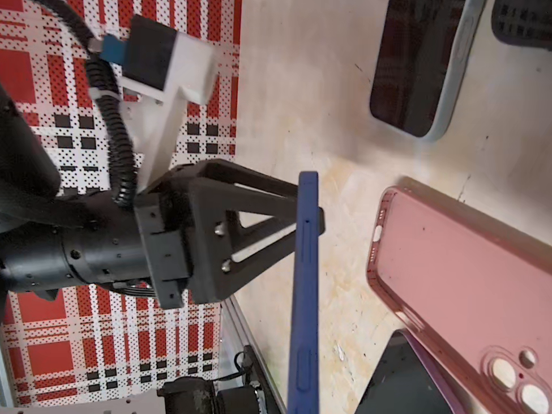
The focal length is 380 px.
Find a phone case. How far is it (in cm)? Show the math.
Pixel: (495, 302)
Endpoints: (442, 365), (516, 231)
Size in the image = sqrt((516 - 442)^2 + (365 - 231)^2) = 153 px
Real size ≈ 8.3 cm
Depth = focal length * real size / size in the image = 380 * 8.3 / 153 = 20.6 cm
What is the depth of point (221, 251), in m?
0.22
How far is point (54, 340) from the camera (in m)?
0.73
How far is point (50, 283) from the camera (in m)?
0.24
